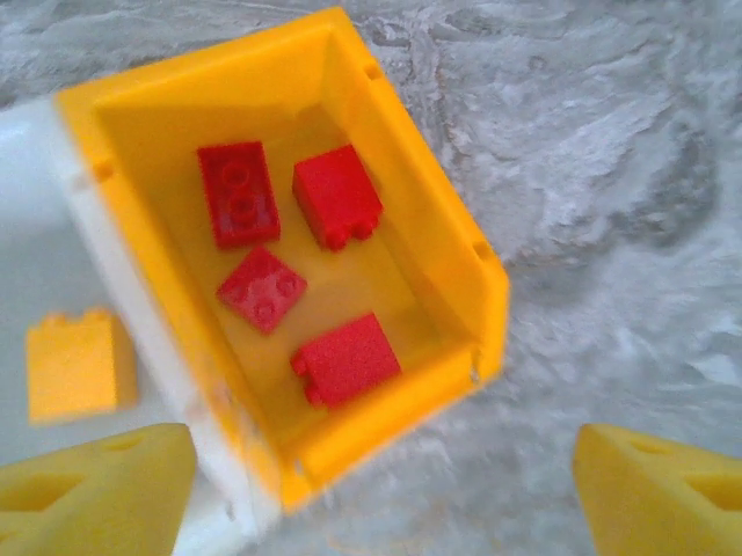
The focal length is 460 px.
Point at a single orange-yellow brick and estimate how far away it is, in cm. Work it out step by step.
Location: (75, 365)
Edges: (75, 317), (85, 414)
Span in the image = √((85 - 75)² + (414 - 317)²) = 98 px
Actual span ≈ 4.0 cm
Distance from the camera = focal length × actual span / span in the image = 460 × 4.0 / 98 = 18.8 cm
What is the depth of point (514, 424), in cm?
25.3
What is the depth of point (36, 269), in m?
0.22
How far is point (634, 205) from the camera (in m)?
0.30
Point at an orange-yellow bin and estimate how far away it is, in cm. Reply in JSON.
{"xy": [441, 220], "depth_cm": 19.0}
